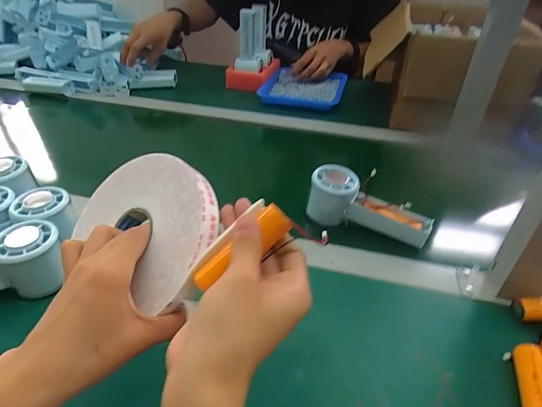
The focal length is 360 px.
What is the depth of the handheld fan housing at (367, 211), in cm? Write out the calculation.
Endpoints: (309, 191), (434, 220)
Physical size ≈ 16.1 cm
Apparent size = √((434 − 309)² + (220 − 191)²) = 128 px
Distance from the camera = focal length × physical size ÷ apparent size = 360 × 16.1 ÷ 128 = 45.3 cm
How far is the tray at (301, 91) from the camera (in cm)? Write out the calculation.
Endpoints: (259, 88), (341, 96)
Physical size ≈ 18.9 cm
Apparent size = √((341 − 259)² + (96 − 88)²) = 82 px
Distance from the camera = focal length × physical size ÷ apparent size = 360 × 18.9 ÷ 82 = 83.0 cm
